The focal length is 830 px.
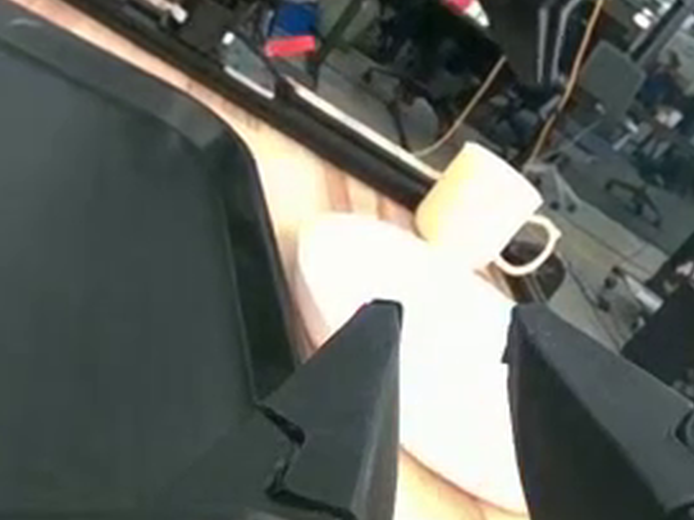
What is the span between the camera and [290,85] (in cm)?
78.9

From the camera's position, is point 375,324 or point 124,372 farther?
point 124,372

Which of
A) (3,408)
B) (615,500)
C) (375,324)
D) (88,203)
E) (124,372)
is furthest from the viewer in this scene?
(88,203)

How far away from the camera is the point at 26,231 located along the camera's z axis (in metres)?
0.413

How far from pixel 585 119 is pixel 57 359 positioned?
4628 mm

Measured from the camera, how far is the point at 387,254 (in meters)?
0.654

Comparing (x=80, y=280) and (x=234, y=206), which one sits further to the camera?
(x=234, y=206)

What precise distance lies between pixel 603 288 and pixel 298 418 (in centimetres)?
436.6

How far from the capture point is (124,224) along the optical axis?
1.542ft

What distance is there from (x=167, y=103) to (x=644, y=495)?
57.9 cm

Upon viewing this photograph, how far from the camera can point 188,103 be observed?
24.05 inches

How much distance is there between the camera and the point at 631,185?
15.643 feet

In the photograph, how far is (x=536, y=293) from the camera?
77.2 centimetres

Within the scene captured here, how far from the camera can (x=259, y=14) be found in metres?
0.736

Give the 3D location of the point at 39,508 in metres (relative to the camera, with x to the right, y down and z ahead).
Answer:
(-0.104, 0.084, 0.296)

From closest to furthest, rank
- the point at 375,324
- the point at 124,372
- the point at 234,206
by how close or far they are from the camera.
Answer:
the point at 375,324 < the point at 124,372 < the point at 234,206

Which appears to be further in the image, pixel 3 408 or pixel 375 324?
pixel 3 408

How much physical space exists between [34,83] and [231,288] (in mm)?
192

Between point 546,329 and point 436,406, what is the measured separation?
43.2 cm

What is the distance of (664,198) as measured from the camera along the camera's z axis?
187.35 inches

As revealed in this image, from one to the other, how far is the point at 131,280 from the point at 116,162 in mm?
118

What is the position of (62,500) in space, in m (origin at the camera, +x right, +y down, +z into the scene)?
(-0.100, 0.084, 0.305)

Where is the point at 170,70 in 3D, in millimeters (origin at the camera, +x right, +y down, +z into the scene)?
(-149, -162, 711)
